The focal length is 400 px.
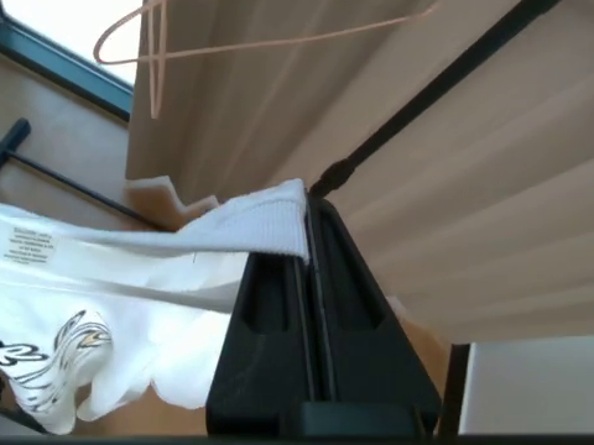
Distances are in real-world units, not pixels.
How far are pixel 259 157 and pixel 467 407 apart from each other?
1.16 metres

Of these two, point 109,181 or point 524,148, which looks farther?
point 109,181

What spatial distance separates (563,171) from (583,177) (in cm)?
3.2

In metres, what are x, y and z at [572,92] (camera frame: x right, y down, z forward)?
(0.390, -0.186, 0.596)

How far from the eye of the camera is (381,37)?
616 mm

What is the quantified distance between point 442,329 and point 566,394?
432mm

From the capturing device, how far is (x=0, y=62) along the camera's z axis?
4.035 ft

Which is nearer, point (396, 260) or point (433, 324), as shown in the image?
point (396, 260)

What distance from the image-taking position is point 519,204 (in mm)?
831

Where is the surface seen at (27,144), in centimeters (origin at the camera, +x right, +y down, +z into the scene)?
(-84.6, -24.8, 119.4)

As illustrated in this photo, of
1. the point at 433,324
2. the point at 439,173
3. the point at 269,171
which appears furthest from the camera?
the point at 433,324

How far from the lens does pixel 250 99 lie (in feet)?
2.80

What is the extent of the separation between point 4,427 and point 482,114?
3.599 ft

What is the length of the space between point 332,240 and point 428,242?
1024 millimetres

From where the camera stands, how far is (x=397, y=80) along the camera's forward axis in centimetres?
66.5

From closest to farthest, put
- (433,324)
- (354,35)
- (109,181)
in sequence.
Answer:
(354,35), (109,181), (433,324)

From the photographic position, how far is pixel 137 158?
1156mm

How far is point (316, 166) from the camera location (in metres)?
0.93

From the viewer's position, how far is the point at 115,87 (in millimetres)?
1304

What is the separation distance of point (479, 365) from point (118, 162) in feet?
4.79

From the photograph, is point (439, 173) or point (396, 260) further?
point (396, 260)

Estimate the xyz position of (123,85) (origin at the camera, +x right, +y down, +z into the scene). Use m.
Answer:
(-0.590, -0.464, 1.317)

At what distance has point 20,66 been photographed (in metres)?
1.25
